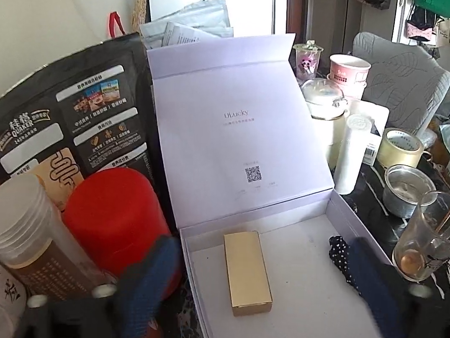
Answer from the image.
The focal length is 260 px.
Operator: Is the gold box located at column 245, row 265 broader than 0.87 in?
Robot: Yes.
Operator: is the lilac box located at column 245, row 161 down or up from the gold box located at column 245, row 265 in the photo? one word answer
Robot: Up.
